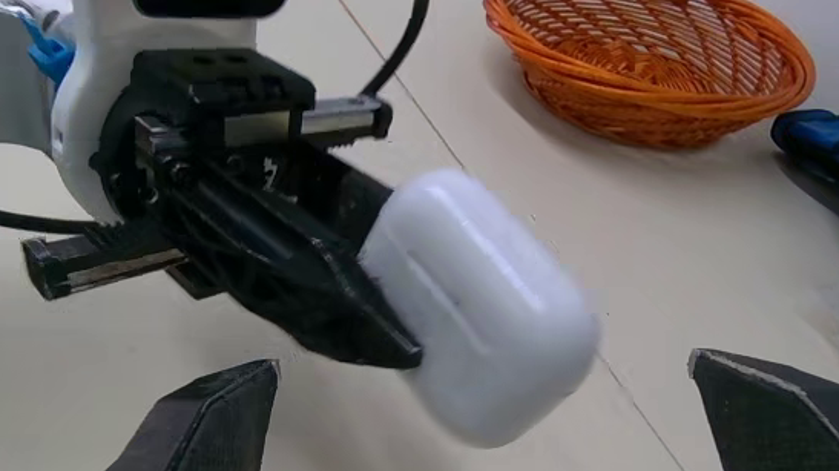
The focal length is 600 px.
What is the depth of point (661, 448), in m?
0.305
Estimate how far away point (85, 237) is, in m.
0.151
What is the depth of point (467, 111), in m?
0.499
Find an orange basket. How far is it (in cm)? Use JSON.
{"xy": [654, 43], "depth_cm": 60.3}
